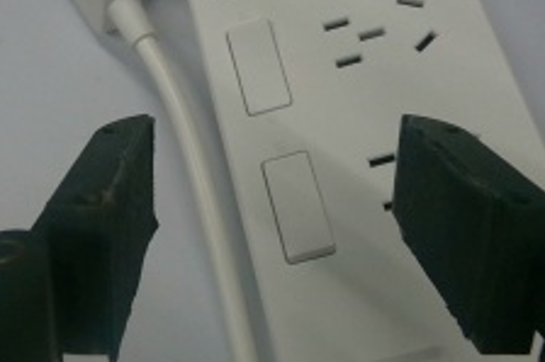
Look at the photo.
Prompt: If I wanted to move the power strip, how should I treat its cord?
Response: Don't yank or sharply bend it.

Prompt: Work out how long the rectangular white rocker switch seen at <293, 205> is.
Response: Approx. 1.2 in.

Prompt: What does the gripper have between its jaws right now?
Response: It isn't gripping anything; its jaws are open above the white power strip.

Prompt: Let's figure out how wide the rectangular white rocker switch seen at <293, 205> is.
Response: Approx. 0.6 in.

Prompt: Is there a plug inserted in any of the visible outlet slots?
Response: No, the visible slots are all empty.

